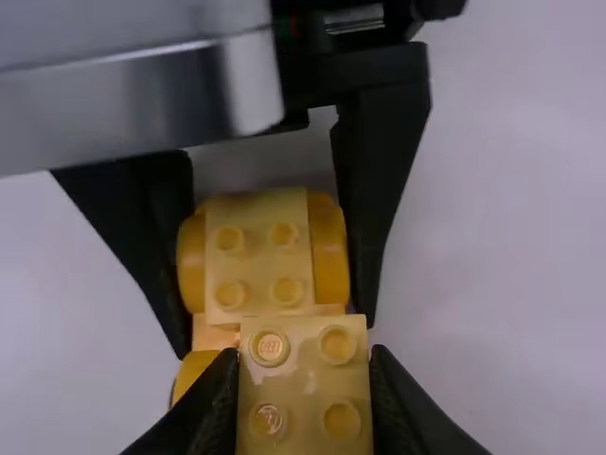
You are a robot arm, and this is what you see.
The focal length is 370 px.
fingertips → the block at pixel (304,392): 0.3 inches
